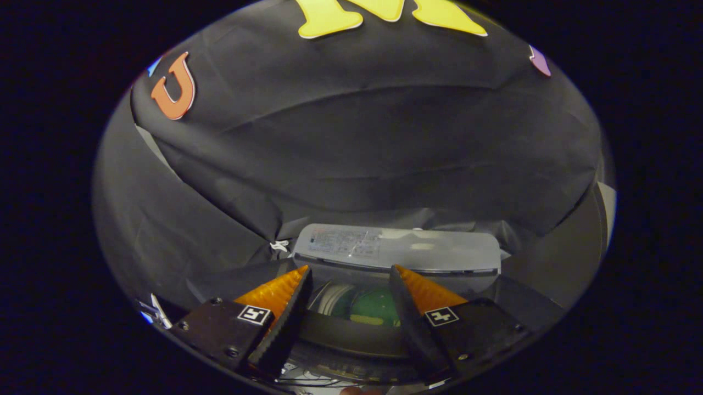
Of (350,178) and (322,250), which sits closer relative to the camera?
(322,250)

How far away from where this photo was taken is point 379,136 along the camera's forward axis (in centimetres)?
41.3

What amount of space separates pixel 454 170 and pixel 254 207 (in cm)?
94.0

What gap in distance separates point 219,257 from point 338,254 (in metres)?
0.932

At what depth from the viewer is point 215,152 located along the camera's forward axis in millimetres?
464

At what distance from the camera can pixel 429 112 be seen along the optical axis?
1.070 ft

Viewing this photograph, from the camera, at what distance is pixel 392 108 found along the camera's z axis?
0.330 metres

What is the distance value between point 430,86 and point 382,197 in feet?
1.653

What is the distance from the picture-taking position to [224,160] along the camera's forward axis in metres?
0.508

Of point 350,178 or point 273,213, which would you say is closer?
point 350,178

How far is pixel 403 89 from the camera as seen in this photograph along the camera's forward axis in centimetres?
28.2

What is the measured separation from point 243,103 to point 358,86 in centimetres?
28.8

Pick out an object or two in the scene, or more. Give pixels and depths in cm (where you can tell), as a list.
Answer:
- green garment (379, 304)
- washing machine lid (398, 248): 24.5 cm
- drum (332, 296)

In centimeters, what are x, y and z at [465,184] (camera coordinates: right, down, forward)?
(39.5, -6.6, 55.3)

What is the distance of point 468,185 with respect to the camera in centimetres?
56.0

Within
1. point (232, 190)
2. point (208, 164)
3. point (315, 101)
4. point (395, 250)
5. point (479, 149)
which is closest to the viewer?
point (395, 250)

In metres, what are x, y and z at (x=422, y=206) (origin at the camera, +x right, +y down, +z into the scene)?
(0.287, 0.033, 0.734)

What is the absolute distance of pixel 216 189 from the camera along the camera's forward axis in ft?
2.114
